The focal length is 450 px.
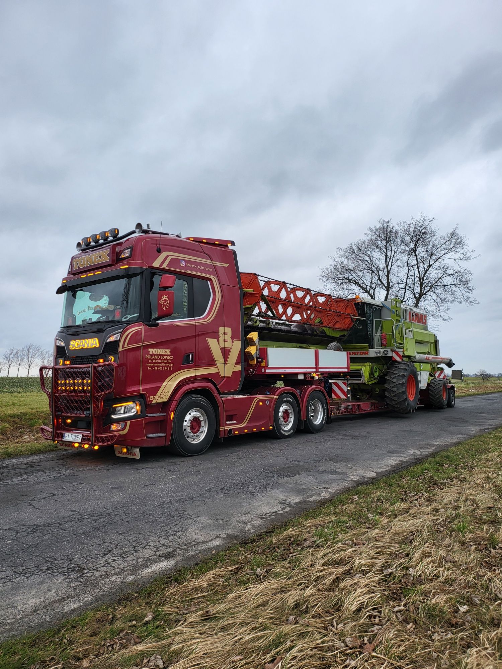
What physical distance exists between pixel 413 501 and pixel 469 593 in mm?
1967

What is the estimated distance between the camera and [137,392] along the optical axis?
6.85m

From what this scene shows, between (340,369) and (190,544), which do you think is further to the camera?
(340,369)

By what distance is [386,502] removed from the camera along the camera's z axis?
15.4ft

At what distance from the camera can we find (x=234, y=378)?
872cm

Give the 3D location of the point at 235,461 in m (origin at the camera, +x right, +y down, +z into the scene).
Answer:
(-0.25, 2.03, 7.22)

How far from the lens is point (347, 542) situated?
140 inches

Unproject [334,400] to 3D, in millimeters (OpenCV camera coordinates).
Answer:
(2370, 1859, 12773)

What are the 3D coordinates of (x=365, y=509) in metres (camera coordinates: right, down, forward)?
(1.14, 1.73, 4.47)

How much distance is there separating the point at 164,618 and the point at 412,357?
541 inches

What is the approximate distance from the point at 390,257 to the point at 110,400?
28.7 metres

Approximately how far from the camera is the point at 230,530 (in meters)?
4.13

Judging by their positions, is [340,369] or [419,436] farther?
[340,369]

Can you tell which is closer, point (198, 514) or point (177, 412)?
point (198, 514)

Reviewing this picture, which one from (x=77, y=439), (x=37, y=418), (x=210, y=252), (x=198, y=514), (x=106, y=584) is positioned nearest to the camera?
(x=106, y=584)

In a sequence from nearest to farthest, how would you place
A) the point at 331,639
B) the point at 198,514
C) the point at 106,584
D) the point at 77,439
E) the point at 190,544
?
the point at 331,639 < the point at 106,584 < the point at 190,544 < the point at 198,514 < the point at 77,439

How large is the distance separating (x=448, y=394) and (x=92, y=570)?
16543 mm

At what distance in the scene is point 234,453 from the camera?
26.2 ft

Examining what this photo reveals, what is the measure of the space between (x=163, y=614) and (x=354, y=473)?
413cm

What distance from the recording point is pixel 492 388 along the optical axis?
1430 inches

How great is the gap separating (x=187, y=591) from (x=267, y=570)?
1.93 feet

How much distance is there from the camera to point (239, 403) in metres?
8.58

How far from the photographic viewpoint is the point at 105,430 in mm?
6699
